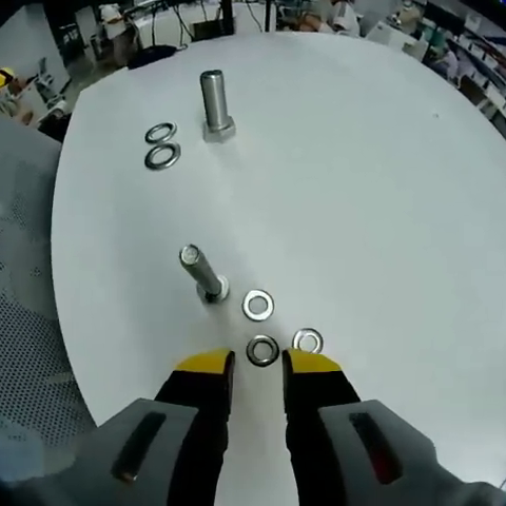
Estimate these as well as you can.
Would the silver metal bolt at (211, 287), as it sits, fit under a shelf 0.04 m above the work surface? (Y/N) N.
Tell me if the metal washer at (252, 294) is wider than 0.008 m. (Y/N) Y.
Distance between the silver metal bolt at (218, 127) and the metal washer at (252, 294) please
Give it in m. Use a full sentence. Between the silver metal bolt at (218, 127) and the metal washer at (252, 294), the distance is 0.15 m.
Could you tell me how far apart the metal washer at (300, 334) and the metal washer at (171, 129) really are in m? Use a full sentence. From the metal washer at (300, 334) to the metal washer at (171, 129) it is 0.22 m.
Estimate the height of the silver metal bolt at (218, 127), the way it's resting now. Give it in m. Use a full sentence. The silver metal bolt at (218, 127) rises 0.07 m from the work surface.
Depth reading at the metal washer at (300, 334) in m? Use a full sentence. The metal washer at (300, 334) is at a depth of 0.12 m.
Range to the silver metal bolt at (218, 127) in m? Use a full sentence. By my estimate, the silver metal bolt at (218, 127) is 0.18 m from the camera.
